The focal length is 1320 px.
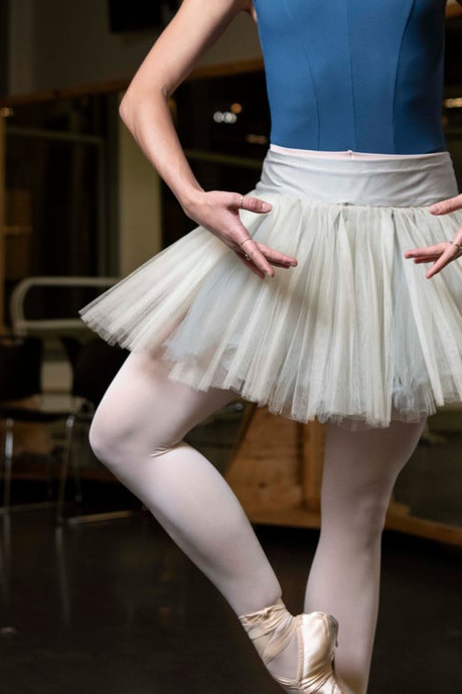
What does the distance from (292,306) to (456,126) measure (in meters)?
3.13

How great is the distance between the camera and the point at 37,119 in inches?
259

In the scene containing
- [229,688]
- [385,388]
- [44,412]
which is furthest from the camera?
[44,412]

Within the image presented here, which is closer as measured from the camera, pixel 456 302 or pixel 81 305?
pixel 456 302

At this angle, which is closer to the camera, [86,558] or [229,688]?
[229,688]

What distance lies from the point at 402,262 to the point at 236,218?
0.24 m

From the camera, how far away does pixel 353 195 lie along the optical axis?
1.73 meters

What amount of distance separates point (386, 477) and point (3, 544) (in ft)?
10.9

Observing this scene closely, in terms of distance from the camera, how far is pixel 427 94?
1782 millimetres

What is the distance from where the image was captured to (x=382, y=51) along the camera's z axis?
1.73 metres

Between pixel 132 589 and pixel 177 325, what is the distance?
8.41ft

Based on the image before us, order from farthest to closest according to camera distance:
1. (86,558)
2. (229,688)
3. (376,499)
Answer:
(86,558)
(229,688)
(376,499)

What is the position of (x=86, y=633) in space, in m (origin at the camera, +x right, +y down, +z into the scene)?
(-0.38, 0.76, 3.56)

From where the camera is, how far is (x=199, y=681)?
3.08 metres

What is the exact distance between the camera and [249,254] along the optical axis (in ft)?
5.07

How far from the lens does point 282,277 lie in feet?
5.45

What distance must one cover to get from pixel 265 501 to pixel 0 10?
15.9ft

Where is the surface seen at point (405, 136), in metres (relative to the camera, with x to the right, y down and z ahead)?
(0.23, -0.28, 1.76)

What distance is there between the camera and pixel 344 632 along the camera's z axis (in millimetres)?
1899

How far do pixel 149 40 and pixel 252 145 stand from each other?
2067mm

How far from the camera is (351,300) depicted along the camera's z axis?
5.39 ft

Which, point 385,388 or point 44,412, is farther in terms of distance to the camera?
point 44,412

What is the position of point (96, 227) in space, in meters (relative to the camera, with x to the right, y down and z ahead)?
(-0.65, -0.58, 6.45)
